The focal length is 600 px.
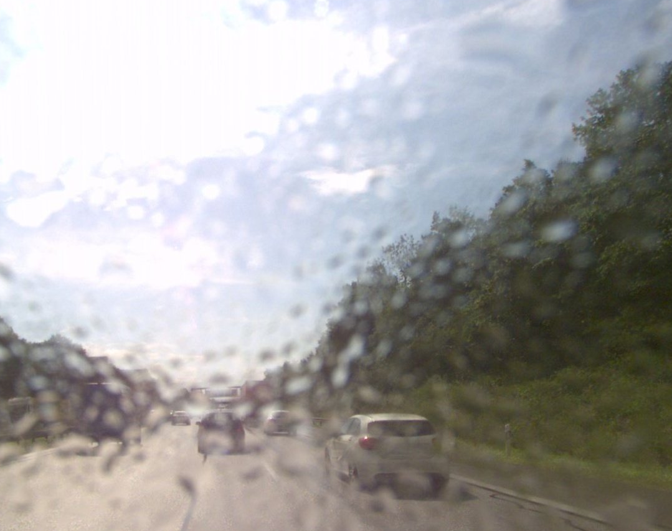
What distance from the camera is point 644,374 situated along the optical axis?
21806mm

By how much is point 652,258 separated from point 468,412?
9.74m

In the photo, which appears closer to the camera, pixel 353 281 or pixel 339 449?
pixel 339 449

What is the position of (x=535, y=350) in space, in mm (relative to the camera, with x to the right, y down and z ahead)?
(10048, 4538, 34001)

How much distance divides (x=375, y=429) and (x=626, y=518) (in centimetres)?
391

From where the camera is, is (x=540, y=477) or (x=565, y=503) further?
(x=540, y=477)

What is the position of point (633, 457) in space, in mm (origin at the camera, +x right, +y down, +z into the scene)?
(7900, 5239, 17639)

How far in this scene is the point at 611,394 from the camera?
865 inches

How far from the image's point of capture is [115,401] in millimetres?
20900

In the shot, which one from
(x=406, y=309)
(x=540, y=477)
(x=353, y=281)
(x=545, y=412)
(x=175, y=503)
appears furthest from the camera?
(x=353, y=281)

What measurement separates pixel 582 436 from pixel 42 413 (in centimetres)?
6063

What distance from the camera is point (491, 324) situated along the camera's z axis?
34.6 meters

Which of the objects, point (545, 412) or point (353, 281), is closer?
point (545, 412)

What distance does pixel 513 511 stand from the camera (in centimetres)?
898

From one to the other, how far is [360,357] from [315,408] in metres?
16.1

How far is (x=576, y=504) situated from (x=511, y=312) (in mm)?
23693

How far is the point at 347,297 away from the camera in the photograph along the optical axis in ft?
246

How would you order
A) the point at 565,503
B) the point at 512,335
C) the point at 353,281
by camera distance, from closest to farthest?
the point at 565,503 < the point at 512,335 < the point at 353,281

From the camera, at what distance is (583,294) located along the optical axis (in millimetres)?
29984

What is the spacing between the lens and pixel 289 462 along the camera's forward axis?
1690cm

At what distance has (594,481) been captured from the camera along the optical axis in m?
13.0

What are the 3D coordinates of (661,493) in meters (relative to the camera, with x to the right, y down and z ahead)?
(5.48, 3.91, 11.11)

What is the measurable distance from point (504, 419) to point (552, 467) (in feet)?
35.2
